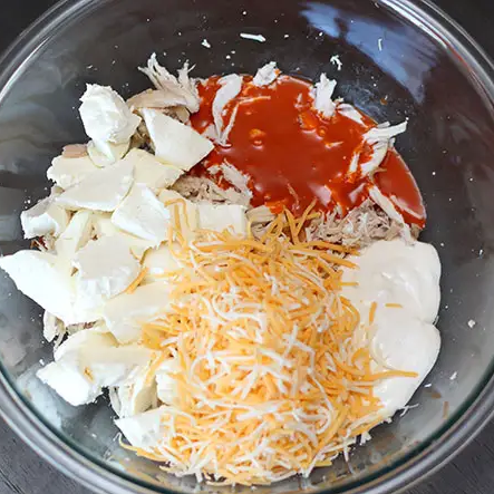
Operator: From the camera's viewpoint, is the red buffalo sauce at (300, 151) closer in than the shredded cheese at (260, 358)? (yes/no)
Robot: No.
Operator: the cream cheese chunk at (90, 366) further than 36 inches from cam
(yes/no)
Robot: No.
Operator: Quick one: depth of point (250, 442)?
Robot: Approximately 38.3 centimetres.
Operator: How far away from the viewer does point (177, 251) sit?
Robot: Approximately 40.1 centimetres.
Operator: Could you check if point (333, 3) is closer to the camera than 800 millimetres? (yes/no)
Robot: Yes.
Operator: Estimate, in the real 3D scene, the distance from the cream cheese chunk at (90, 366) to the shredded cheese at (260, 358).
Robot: Approximately 6.1 centimetres.
